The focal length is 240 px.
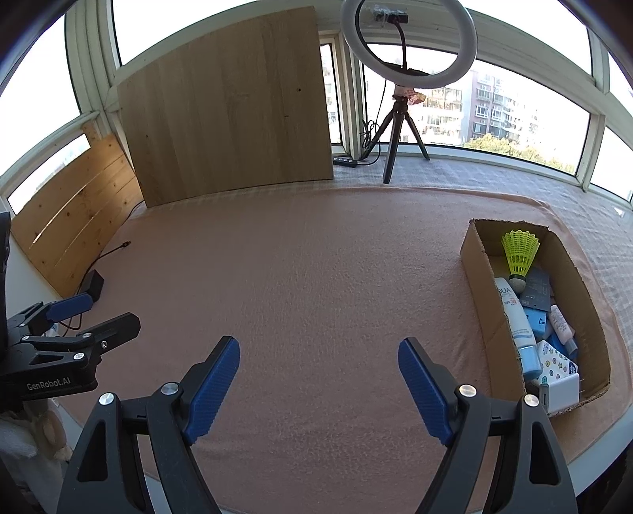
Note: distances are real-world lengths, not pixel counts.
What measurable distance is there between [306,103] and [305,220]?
25.0 centimetres

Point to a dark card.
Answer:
(536, 295)

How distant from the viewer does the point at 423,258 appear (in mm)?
323

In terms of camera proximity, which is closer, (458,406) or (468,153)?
(458,406)

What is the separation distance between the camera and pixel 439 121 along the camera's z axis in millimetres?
505

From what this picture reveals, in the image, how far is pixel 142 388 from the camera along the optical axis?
0.236 metres

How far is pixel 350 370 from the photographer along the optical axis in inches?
9.35

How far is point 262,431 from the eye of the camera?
202 mm

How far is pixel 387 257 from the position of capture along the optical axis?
33.3 centimetres

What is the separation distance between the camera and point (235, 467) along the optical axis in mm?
176

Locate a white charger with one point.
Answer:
(562, 394)

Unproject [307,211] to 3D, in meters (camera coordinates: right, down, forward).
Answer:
(-0.018, -0.113, 0.429)

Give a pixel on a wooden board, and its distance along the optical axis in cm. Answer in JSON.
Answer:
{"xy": [230, 107], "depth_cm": 41.0}

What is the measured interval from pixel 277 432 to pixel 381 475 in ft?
0.359

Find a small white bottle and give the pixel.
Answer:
(562, 324)

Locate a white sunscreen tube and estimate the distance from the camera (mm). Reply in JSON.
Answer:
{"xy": [516, 316], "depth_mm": 195}

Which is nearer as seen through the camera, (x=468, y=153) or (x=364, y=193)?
(x=364, y=193)

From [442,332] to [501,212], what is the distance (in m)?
0.315

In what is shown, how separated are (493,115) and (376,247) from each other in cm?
59.0

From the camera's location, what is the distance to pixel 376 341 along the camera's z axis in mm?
255

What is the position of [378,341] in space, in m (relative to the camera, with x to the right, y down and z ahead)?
(0.067, 0.074, 0.254)

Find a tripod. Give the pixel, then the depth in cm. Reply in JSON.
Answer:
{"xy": [396, 124], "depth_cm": 41.8}
